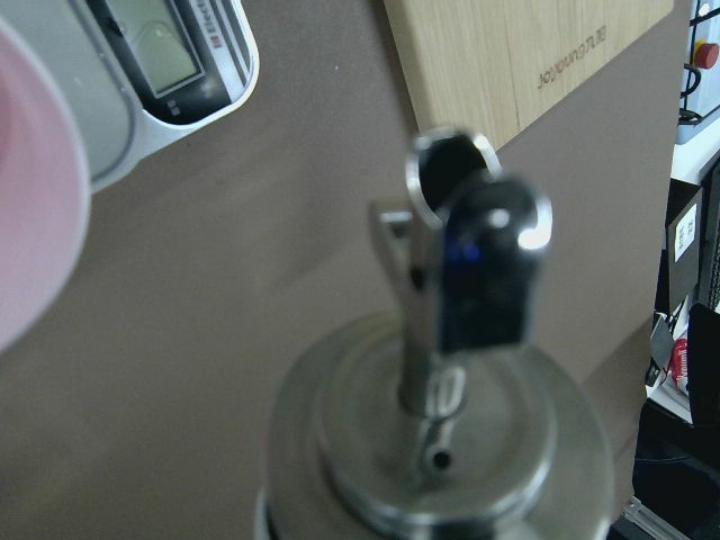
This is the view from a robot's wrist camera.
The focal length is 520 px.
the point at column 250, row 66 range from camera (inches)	8
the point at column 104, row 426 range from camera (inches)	10
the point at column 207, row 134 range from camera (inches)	9
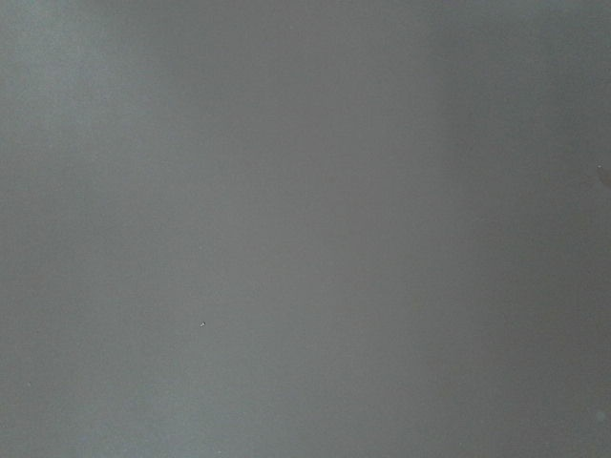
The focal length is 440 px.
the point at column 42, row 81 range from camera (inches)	15
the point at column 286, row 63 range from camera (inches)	15
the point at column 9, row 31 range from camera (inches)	15
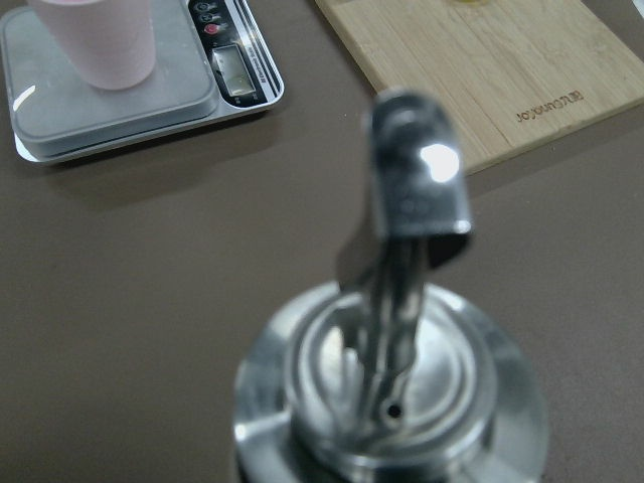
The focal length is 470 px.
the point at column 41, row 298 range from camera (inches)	12
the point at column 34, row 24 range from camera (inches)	14
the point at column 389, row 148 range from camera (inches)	4
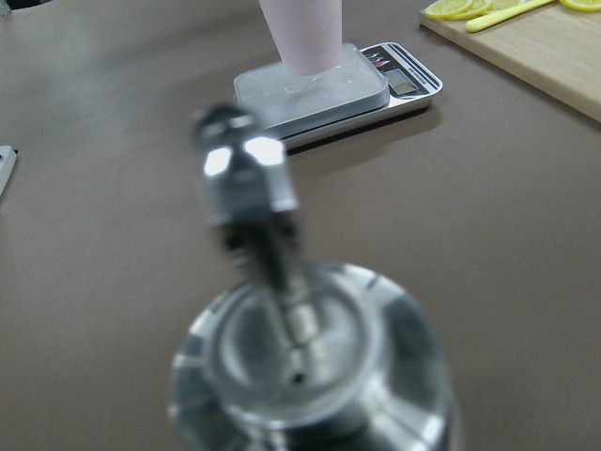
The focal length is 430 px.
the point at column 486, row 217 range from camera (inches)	12
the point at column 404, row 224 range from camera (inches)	13
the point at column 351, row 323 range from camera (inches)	6
